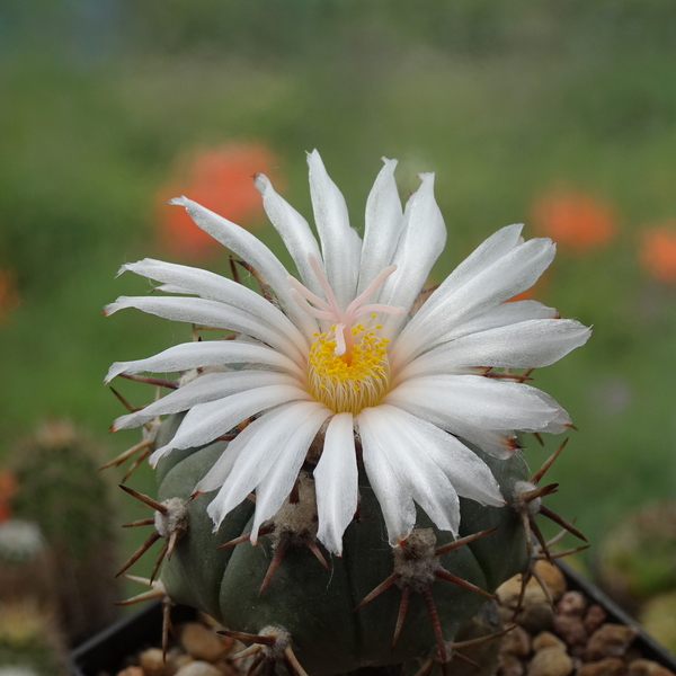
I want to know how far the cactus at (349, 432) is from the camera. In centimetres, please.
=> 17.0
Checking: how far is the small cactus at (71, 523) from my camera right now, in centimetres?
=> 27.7
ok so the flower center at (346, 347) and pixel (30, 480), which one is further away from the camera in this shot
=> pixel (30, 480)
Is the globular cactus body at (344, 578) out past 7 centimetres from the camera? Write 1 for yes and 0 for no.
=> 1
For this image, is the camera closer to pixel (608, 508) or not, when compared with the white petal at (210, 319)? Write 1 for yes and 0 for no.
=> 0
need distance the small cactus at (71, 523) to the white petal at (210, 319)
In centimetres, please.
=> 11.2
